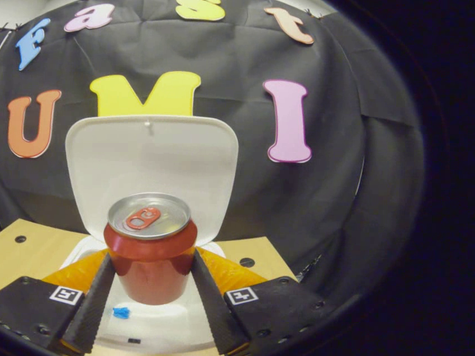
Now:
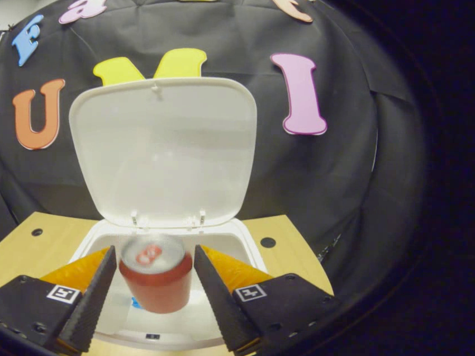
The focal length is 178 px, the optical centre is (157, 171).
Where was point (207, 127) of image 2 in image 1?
[191, 160]
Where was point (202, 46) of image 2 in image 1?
[197, 69]
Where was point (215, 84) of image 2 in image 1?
[202, 122]
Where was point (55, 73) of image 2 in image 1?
[52, 83]
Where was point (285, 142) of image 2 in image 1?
[269, 169]
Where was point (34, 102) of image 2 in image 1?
[29, 110]
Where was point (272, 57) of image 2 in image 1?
[265, 84]
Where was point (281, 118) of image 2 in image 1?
[266, 146]
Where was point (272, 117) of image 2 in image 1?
[259, 144]
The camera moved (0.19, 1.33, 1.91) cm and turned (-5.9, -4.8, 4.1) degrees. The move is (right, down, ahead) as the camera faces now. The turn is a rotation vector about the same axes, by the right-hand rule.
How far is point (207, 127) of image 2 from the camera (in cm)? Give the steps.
Same point in image 1: (191, 160)
Lens distortion: too large to triangulate
Depth by eye: about 16.5 cm
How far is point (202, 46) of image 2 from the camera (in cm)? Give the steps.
Same point in image 1: (197, 69)
Lens distortion: too large to triangulate
Depth by eye: about 38.7 cm
